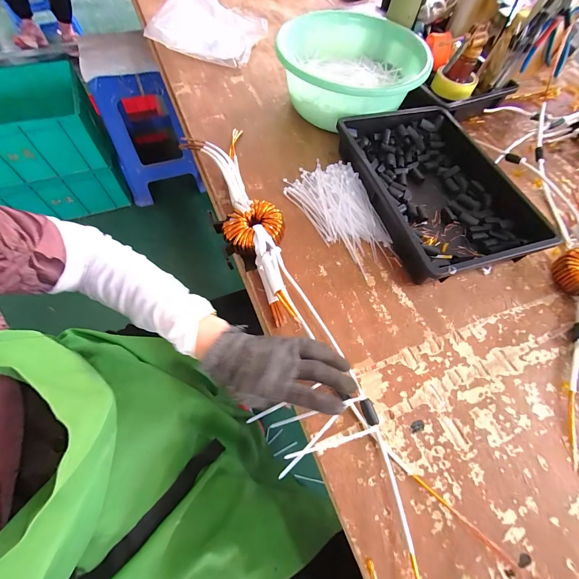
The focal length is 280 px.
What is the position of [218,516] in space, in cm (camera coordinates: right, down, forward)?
(-10.4, 33.3, 40.7)

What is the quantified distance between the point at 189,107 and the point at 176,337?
1.850 ft

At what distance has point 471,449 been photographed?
1.124 feet

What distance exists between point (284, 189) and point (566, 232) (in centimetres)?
55.3

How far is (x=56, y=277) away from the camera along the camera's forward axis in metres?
0.29

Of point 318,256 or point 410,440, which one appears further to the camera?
point 318,256

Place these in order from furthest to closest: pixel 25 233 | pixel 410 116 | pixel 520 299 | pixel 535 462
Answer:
1. pixel 410 116
2. pixel 520 299
3. pixel 535 462
4. pixel 25 233

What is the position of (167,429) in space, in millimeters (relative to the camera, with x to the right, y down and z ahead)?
(-175, 200, 397)

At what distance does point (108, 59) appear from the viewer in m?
1.01

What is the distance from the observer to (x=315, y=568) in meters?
0.44

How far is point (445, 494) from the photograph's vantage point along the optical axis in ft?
1.04

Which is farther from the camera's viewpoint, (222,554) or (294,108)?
(294,108)

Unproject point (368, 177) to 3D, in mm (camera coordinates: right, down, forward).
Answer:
(136, -193, 478)

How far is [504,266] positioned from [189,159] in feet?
4.26

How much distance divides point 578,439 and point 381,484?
26.7cm

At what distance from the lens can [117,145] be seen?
1191mm

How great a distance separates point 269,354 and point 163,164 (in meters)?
1.29

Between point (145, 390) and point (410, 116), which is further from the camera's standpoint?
point (410, 116)

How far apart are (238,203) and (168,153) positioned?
4.384 feet

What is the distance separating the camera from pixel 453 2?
2.498ft

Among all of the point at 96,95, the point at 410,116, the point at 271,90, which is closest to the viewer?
the point at 410,116

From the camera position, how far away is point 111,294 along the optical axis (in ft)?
1.09

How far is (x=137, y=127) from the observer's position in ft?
5.10
